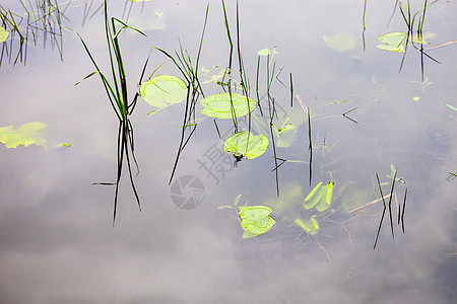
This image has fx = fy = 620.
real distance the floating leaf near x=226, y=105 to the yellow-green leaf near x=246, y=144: 0.2 m
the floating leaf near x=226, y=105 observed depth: 2.3 m
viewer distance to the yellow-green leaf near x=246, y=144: 2.2 m
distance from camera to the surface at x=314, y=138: 2.2 m
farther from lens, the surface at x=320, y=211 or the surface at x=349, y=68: The surface at x=349, y=68
